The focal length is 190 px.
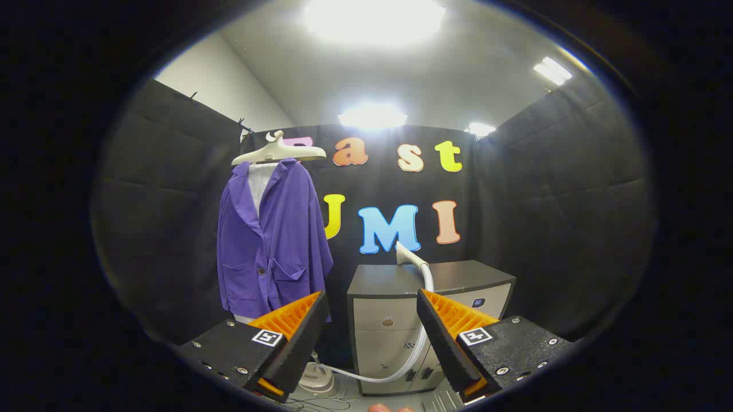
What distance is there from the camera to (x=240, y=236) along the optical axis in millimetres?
474

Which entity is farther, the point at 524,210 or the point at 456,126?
the point at 456,126

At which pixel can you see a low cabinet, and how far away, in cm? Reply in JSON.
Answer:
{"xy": [395, 279], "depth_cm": 54.6}

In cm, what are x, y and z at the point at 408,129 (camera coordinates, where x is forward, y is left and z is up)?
(119.3, -25.2, 68.1)

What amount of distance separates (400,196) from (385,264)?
1.485ft

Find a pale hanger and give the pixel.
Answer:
(279, 152)

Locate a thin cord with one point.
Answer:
(332, 409)

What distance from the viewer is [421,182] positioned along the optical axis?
1.120 metres

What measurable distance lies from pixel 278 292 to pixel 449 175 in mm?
1186

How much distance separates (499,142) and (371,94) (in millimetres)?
1918

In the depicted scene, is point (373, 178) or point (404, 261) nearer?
point (404, 261)

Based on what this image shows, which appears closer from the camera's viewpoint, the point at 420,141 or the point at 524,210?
the point at 524,210

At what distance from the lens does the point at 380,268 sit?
0.673 metres

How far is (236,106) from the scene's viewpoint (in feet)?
3.747

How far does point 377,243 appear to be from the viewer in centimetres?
102.2

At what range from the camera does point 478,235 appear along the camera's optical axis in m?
1.052

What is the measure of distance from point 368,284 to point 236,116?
1.941m

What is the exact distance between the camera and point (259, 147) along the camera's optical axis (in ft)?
3.388

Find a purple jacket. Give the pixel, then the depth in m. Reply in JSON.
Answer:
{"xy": [273, 240], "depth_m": 0.472}

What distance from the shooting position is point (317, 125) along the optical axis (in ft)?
3.603

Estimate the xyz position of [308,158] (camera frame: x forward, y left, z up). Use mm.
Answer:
(586, 217, 214)
